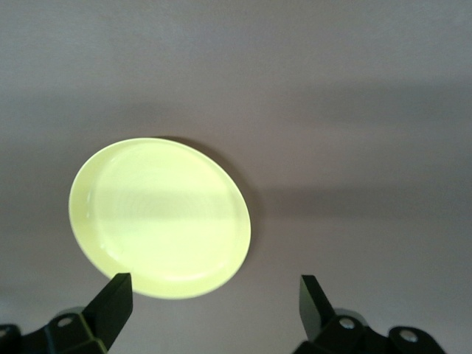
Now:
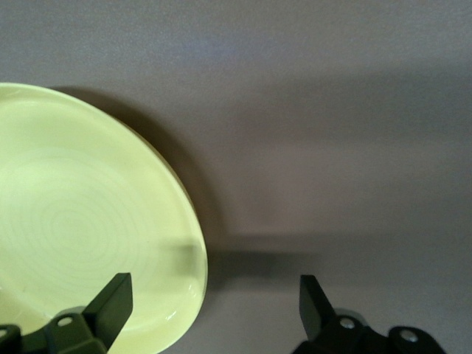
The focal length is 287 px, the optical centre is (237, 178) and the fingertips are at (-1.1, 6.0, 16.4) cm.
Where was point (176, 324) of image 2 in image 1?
[227, 266]
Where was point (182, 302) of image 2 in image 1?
[231, 252]
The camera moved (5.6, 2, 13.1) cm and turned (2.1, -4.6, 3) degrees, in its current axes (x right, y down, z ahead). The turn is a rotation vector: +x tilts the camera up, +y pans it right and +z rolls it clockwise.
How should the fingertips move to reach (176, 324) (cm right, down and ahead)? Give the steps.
In image 1: (227, 266)
Lens distortion: small
Without the rotation = (227, 266) rotated by (-2.1, 4.6, -3) degrees = (255, 278)
Shift in x = 255 - 176 = 79 px
Pixels from centre = 255 - 237 = 18 px
Depth = (focal length * move right - pixels from centre * move ahead) / shift = (287 * 5.6 - 18 * 13.1) / 79 = (1607.2 - 235.8) / 79 = 1371.4 / 79 = 17.4 cm
Right of the camera = (x - centre x) * depth / focal length = (176 - 237) * 17.4 / 287 = -3.7 cm
Down from the camera = (y - centre y) * depth / focal length = (324 - 178) * 17.4 / 287 = 8.9 cm
From the fingertips = (right, down, depth) - fingertips = (-3.7, 8.9, 17.4) - (-1.1, 6.0, 16.4) = (-2.6, 2.9, 1.0) cm
Would the fingertips close on that exact spot? no
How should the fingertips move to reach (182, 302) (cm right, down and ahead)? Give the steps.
In image 1: (231, 252)
Lens distortion: small
Without the rotation = (231, 252) rotated by (-2.1, 4.6, -3) degrees = (258, 263)
Shift in x = 258 - 182 = 76 px
Pixels from centre = 258 - 237 = 21 px
Depth = (focal length * move right - pixels from centre * move ahead) / shift = (287 * 5.6 - 21 * 13.1) / 76 = (1607.2 - 275.1) / 76 = 1332.1 / 76 = 17.5 cm
Right of the camera = (x - centre x) * depth / focal length = (182 - 237) * 17.5 / 287 = -3.4 cm
Down from the camera = (y - centre y) * depth / focal length = (302 - 178) * 17.5 / 287 = 7.6 cm
From the fingertips = (right, down, depth) - fingertips = (-3.4, 7.6, 17.5) - (-1.1, 6.0, 16.4) = (-2.3, 1.6, 1.1) cm
Would the fingertips close on that exact spot? no
